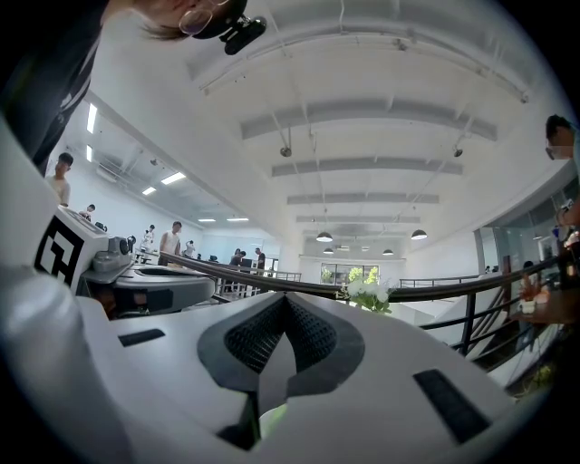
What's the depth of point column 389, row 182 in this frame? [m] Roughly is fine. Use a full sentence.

As far as I can tell, point column 389, row 182 is 3.4 meters from the camera.

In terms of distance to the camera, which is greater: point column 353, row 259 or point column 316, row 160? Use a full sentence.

Between point column 353, row 259 and point column 316, row 160, the greater distance from the camera belongs to point column 353, row 259.

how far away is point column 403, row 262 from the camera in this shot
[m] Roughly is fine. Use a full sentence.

Seen from the camera, point column 403, row 262 lies at a depth of 5.2 meters.

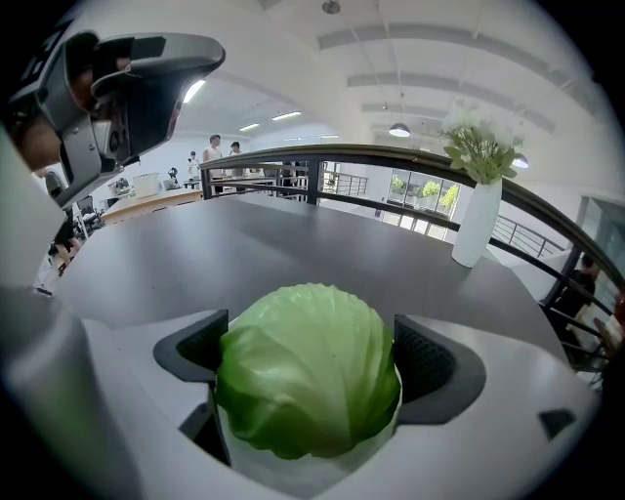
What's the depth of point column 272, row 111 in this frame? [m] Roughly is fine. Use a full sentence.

As far as I can tell, point column 272, row 111 is 4.2 meters from the camera.

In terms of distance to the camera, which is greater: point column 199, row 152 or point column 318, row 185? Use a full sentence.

Between point column 199, row 152 and point column 318, row 185, the greater distance from the camera belongs to point column 199, row 152.

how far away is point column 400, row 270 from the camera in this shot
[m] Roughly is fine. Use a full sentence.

Seen from the camera, point column 400, row 270 lies at a depth of 0.2 meters.

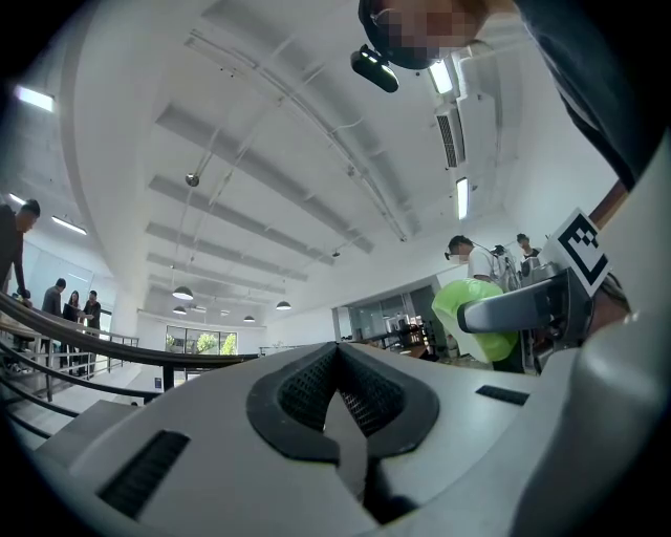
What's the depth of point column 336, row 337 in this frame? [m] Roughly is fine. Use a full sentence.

As far as I can tell, point column 336, row 337 is 5.1 meters from the camera.

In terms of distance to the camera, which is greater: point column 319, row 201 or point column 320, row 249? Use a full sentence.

Between point column 319, row 201 and point column 320, row 249, the greater distance from the camera belongs to point column 320, row 249.

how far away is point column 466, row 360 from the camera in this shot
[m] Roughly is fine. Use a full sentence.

Seen from the camera, point column 466, row 360 lies at a depth of 2.6 meters.

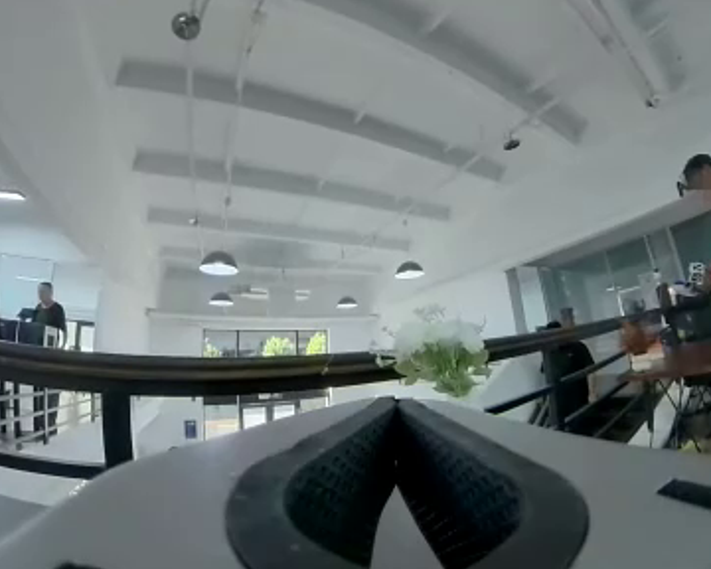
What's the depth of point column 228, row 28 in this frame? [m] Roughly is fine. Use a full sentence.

As far as I can tell, point column 228, row 28 is 2.1 meters from the camera.

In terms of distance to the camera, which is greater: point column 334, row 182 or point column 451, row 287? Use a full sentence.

Between point column 334, row 182 and point column 451, row 287, the greater distance from the camera belongs to point column 451, row 287.

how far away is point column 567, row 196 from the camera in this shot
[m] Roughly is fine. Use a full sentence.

Seen from the camera, point column 567, row 196 lies at a depth of 3.7 meters.

